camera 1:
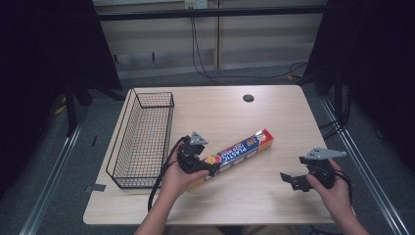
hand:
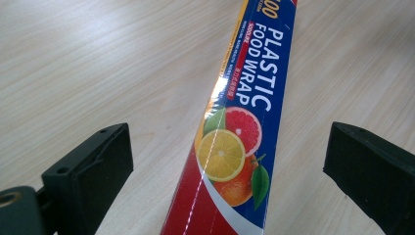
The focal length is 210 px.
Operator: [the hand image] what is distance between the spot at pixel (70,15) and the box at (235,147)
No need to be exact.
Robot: 254 mm.
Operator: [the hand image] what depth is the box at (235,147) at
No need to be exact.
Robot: 129 mm.
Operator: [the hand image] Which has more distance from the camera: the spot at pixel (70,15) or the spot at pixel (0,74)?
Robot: The spot at pixel (70,15).
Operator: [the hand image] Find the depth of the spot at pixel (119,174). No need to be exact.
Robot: 82 mm.
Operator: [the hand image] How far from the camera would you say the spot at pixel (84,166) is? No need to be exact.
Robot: 64 mm.
